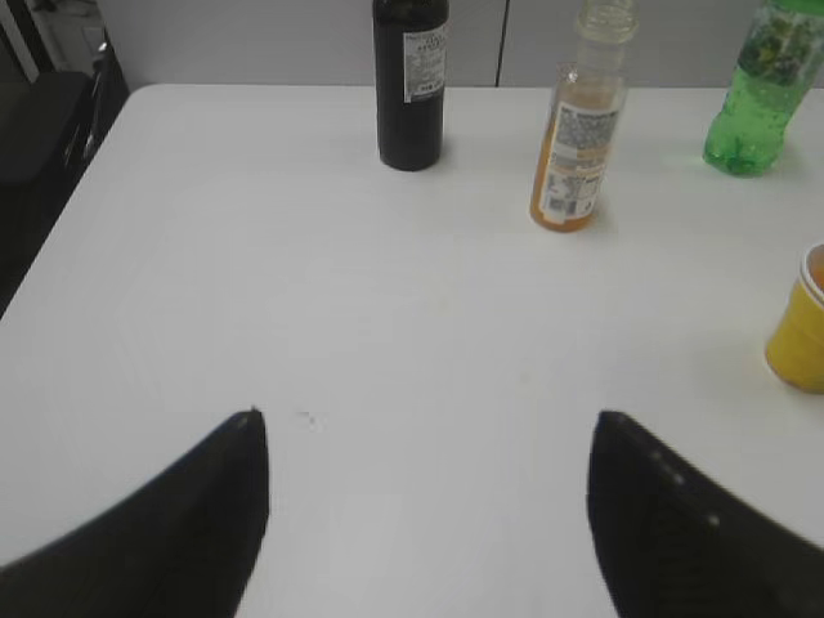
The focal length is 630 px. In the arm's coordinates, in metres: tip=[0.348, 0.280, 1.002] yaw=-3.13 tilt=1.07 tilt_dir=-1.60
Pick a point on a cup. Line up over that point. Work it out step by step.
Cup: at (796, 344)
Spot straight below the gripper: below the image
Offset right in the image ≈ 0.251 m
Offset up in the image ≈ 0.182 m
Image right, in the arm's axes = (cos(yaw), sin(yaw)) = (cos(-3.13), sin(-3.13)) = (-1.000, -0.012)
Image up, in the arm's axes = (-sin(yaw), cos(yaw)) = (0.012, -1.000)
Move = offset right * image right + offset up * image up = 0.251 * (-1.000, -0.012) + 0.182 * (0.012, -1.000) = (-0.249, -0.185) m
Target = tip + move = (0.348, 0.280) + (-0.249, -0.185) = (0.099, 0.095) m
Length of the move = sqrt((-0.249)^2 + (-0.185)^2) = 0.310 m
Lined up already (within 0.02 m)? 0.310 >= 0.02, so no
